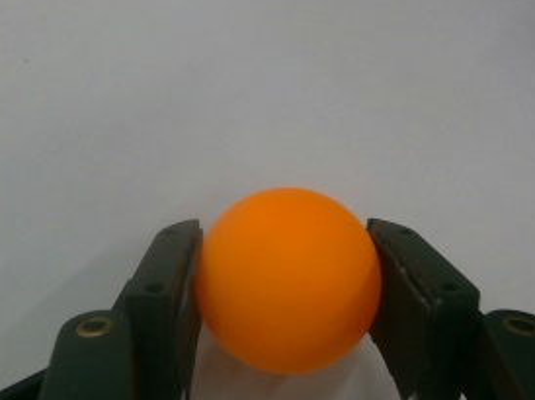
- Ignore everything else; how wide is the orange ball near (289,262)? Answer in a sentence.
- The true width of the orange ball near (289,262) is 3.5 centimeters.
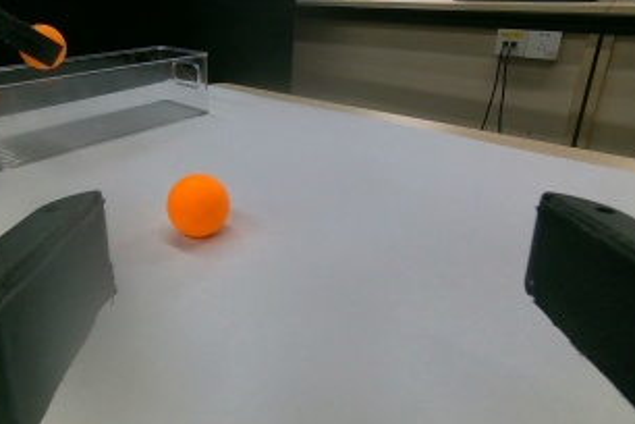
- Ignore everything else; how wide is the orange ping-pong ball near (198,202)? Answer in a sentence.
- The true width of the orange ping-pong ball near (198,202) is 3.8 centimeters.
